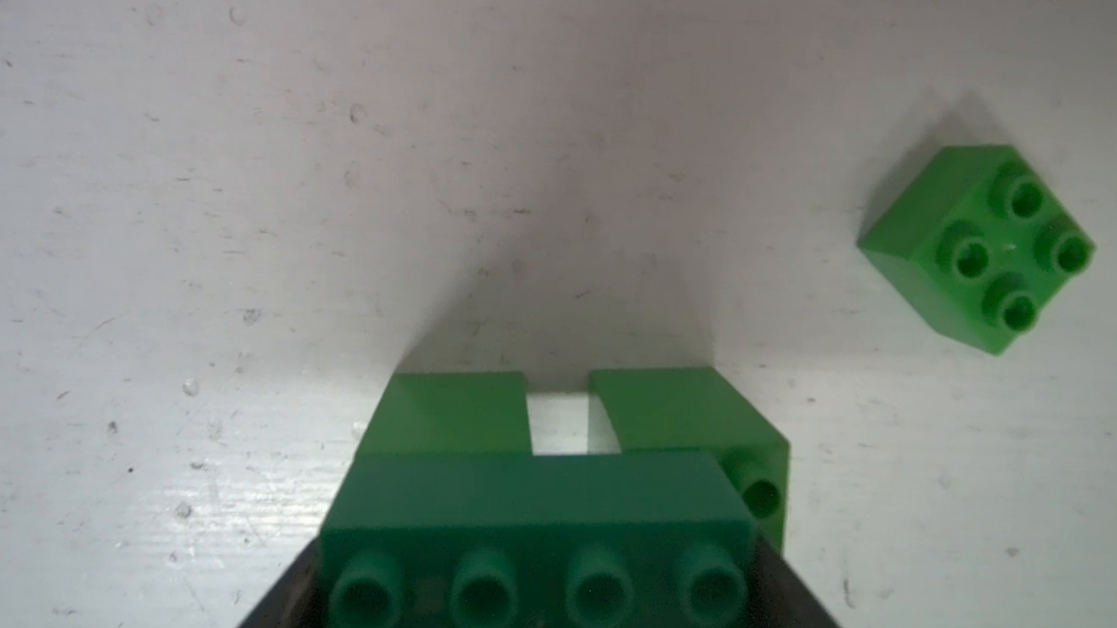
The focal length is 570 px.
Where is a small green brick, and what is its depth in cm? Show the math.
Pixel: (665, 410)
Edge pixels: (590, 375), (787, 481)
Apparent size = √((787 - 590)² + (481 - 375)²) = 224 px
True size ≈ 4.6 cm
Depth = focal length × true size / apparent size = 570 × 4.6 / 224 = 11.7 cm
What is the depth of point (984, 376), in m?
0.150
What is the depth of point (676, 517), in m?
0.082
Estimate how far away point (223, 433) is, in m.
0.135
